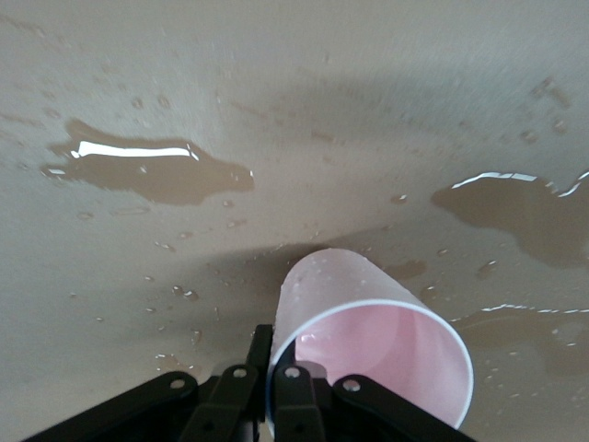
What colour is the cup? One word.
Pink
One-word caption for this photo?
Gripping
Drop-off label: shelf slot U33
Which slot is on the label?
The label says slot U33.
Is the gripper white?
No, the gripper is black.
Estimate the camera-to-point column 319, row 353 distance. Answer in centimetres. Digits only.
22.1
